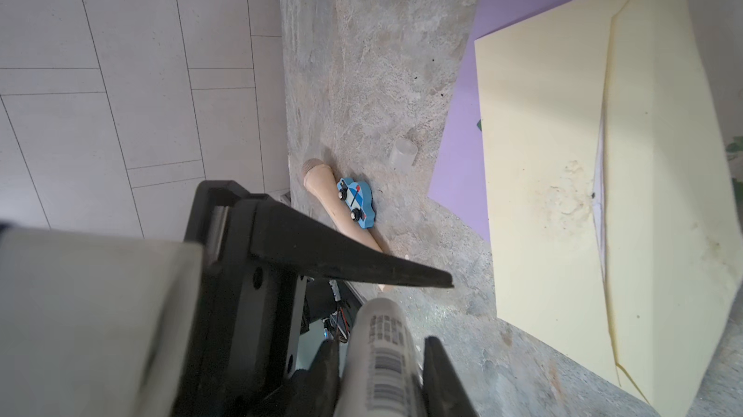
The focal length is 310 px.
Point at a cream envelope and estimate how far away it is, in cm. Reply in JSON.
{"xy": [637, 321], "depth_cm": 18.0}
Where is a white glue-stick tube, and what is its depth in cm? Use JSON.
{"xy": [381, 408], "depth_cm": 6.4}
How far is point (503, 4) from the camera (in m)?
0.220
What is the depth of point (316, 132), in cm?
54.8
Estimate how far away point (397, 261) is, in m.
0.117
